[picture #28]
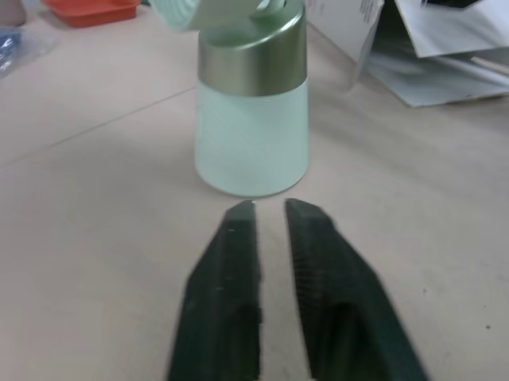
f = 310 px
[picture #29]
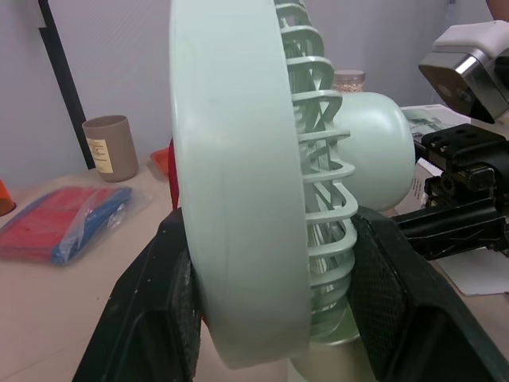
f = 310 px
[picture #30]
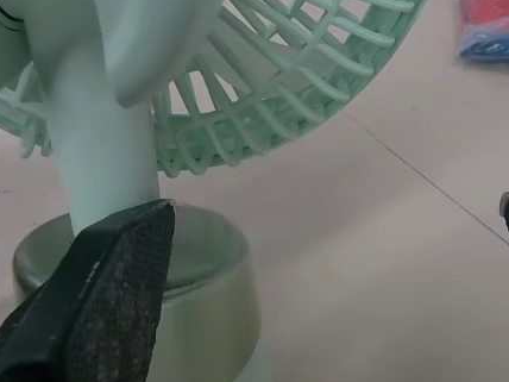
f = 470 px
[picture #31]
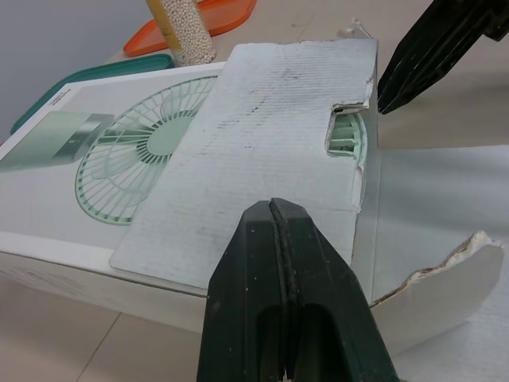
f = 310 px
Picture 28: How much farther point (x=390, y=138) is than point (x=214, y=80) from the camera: eighty-seven millimetres.
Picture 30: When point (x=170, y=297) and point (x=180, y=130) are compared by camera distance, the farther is point (x=180, y=130).
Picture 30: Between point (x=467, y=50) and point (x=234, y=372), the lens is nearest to point (x=234, y=372).
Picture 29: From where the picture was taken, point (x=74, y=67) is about six hundred seventeen millimetres away.
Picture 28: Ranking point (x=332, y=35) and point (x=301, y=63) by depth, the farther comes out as point (x=332, y=35).
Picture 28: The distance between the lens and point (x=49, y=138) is two hundred fifty-one millimetres.
